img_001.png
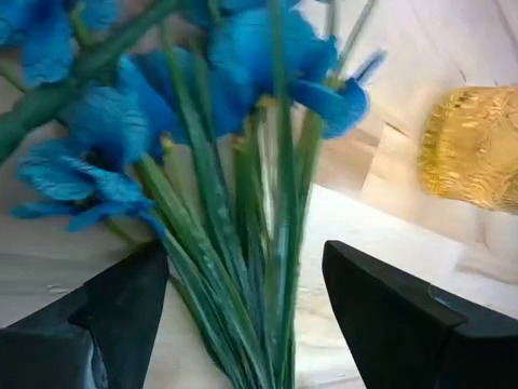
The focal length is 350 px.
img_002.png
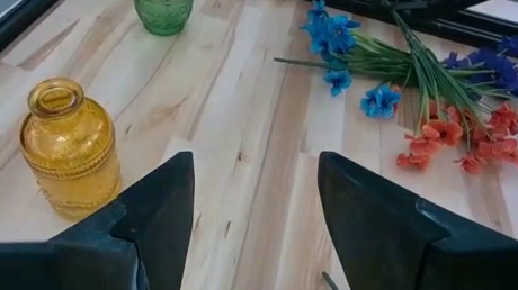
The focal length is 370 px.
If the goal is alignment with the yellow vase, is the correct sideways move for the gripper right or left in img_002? left
